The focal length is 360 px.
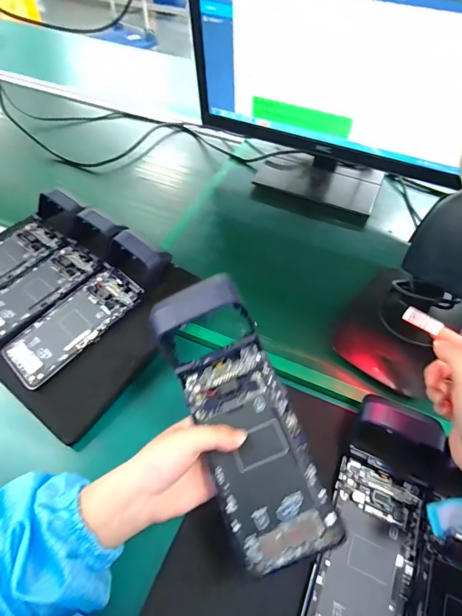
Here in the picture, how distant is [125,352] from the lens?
1.381 ft

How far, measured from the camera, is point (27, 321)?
0.459 m

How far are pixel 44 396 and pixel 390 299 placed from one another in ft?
1.412

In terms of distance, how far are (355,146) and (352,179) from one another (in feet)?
0.371

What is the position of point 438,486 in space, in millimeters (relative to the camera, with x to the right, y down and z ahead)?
(197, 169, 345)

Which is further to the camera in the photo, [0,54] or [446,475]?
[0,54]

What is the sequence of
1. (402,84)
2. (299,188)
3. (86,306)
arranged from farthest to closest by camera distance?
(299,188) > (402,84) > (86,306)

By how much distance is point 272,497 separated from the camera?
0.272 metres

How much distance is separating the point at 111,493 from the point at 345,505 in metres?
0.215

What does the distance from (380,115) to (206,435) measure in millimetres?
538

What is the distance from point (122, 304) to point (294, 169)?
416mm

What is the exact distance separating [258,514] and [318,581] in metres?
0.108

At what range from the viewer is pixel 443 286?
275 mm

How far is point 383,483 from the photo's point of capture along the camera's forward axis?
0.355 meters

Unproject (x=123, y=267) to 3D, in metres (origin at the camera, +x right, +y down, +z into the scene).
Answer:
(-0.147, -0.056, 0.496)

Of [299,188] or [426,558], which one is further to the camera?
[299,188]

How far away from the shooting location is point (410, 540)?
1.083 feet

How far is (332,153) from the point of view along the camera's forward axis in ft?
1.910

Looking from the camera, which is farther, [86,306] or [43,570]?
[86,306]

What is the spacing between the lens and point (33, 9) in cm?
198.4

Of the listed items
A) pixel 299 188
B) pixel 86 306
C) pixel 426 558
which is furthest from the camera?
pixel 299 188

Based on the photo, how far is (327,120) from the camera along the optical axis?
547mm

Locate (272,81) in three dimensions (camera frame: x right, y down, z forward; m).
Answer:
(0.063, -0.342, 0.549)
